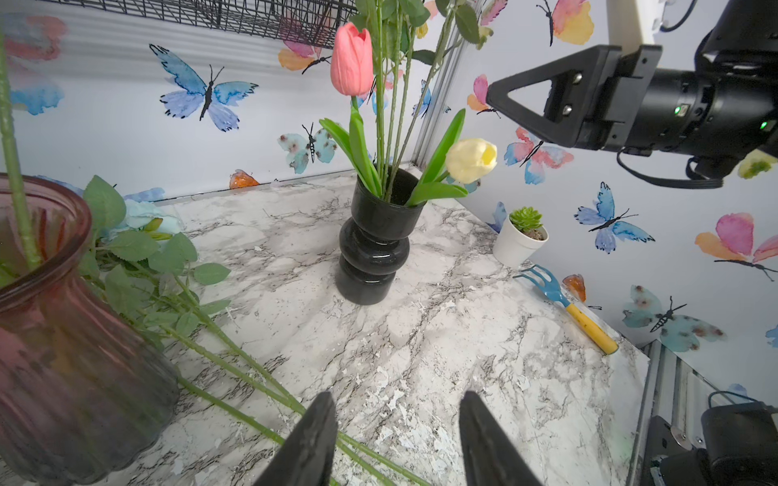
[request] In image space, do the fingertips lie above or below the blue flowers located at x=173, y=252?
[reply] Below.
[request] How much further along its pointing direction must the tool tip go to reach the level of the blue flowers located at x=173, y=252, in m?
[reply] 0.260 metres.
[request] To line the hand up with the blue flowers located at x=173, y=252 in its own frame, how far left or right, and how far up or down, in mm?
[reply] Left 293 millimetres; down 82 millimetres.
